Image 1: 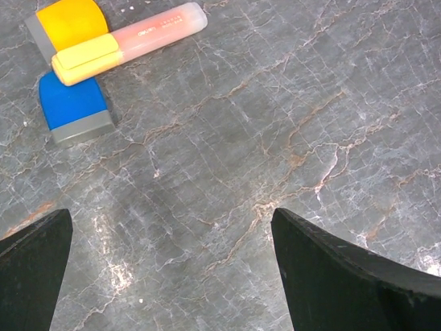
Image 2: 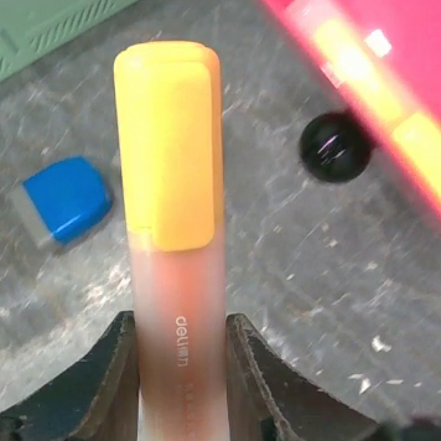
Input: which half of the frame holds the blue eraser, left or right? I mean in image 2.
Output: Left.
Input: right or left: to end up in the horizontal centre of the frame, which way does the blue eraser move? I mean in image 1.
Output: Right.
